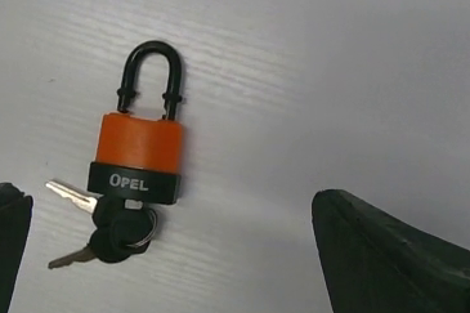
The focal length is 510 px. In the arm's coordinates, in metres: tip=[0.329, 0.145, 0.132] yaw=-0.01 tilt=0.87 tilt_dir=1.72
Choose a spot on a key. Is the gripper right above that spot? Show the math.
Key: at (102, 208)
Where the gripper would land: (217, 162)
Gap right in the picture ≈ -0.062 m
Gap up in the picture ≈ -0.026 m
Picture right, in the arm's axes = (cos(yaw), sin(yaw)) = (cos(-0.01), sin(-0.01)) = (1.000, -0.010)
Picture up, in the arm's axes = (-sin(yaw), cos(yaw)) = (0.010, 1.000)
Move = gap right × picture right + gap up × picture up = -0.062 × (1.000, -0.010) + (-0.026) × (0.010, 1.000) = (-0.062, -0.025) m
Target = tip + move = (0.329, 0.145) + (-0.062, -0.025) = (0.267, 0.120) m
Distance to move = √((-0.062)² + (-0.025)²) = 0.067 m
Lined up (within 0.02 m)? 0.067 ≥ 0.02, so no
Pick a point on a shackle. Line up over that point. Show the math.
Shackle: at (157, 47)
Where the gripper would land: (217, 162)
Gap right in the picture ≈ -0.032 m
Gap up in the picture ≈ 0.062 m
Picture right, in the arm's axes = (cos(yaw), sin(yaw)) = (cos(-0.01), sin(-0.01)) = (1.000, -0.010)
Picture up, in the arm's axes = (-sin(yaw), cos(yaw)) = (0.010, 1.000)
Move = gap right × picture right + gap up × picture up = -0.032 × (1.000, -0.010) + 0.062 × (0.010, 1.000) = (-0.031, 0.062) m
Target = tip + move = (0.329, 0.145) + (-0.031, 0.062) = (0.298, 0.207) m
Distance to move = √((-0.031)² + 0.062²) = 0.069 m
Lined up before the move (within 0.02 m)? 0.069 ≥ 0.02, so no
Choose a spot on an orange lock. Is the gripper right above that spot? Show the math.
Orange lock: at (137, 166)
Where the gripper would land: (217, 162)
Gap right in the picture ≈ -0.038 m
Gap up in the picture ≈ -0.001 m
Picture right, in the arm's axes = (cos(yaw), sin(yaw)) = (cos(-0.01), sin(-0.01)) = (1.000, -0.010)
Picture up, in the arm's axes = (-sin(yaw), cos(yaw)) = (0.010, 1.000)
Move = gap right × picture right + gap up × picture up = -0.038 × (1.000, -0.010) + (-0.001) × (0.010, 1.000) = (-0.038, -0.001) m
Target = tip + move = (0.329, 0.145) + (-0.038, -0.001) = (0.291, 0.144) m
Distance to move = √((-0.038)² + (-0.001)²) = 0.038 m
Lined up (within 0.02 m)? 0.038 ≥ 0.02, so no
